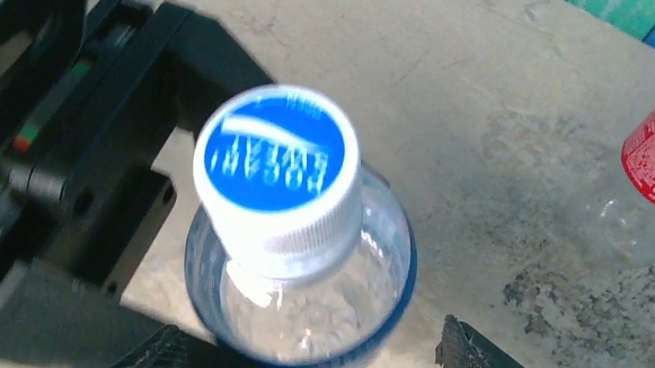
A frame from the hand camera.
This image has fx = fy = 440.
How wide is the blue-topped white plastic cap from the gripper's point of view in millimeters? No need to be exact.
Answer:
Around 28 mm, I'd say.
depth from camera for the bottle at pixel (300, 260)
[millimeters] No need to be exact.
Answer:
84 mm from the camera.
